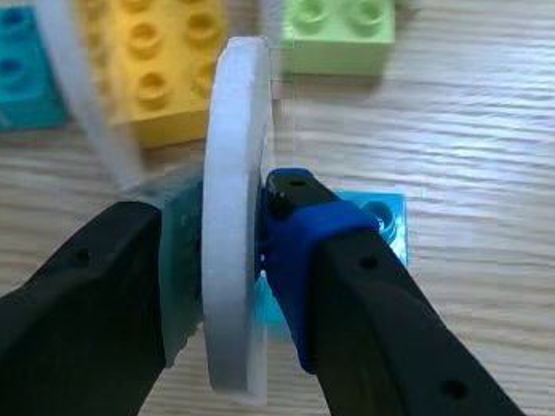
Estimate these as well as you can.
Depth estimate for the white leaf card at x=240, y=122, please. [cm]
Answer: Roughly 9 cm
Depth estimate for the spot at x=519, y=322, please. [cm]
Answer: Roughly 17 cm
Depth estimate for the spot at x=155, y=103, please. [cm]
Answer: Roughly 17 cm
